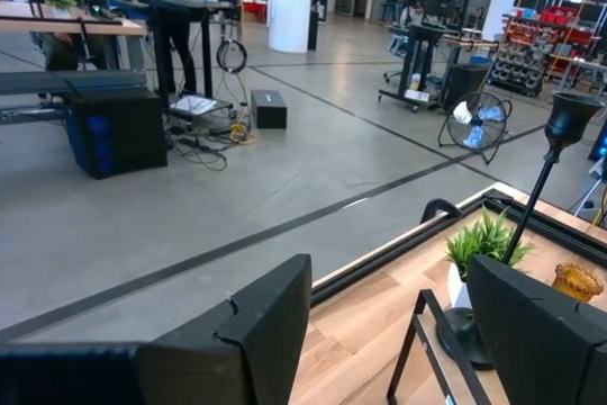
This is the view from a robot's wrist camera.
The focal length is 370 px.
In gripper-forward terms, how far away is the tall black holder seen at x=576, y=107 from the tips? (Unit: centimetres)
15.2 centimetres.
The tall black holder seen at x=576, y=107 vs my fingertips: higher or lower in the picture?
Higher.
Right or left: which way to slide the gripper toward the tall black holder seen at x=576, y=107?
Right.
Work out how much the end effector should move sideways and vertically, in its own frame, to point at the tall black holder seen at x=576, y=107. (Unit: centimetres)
Right by 13.4 centimetres and up by 3.5 centimetres.
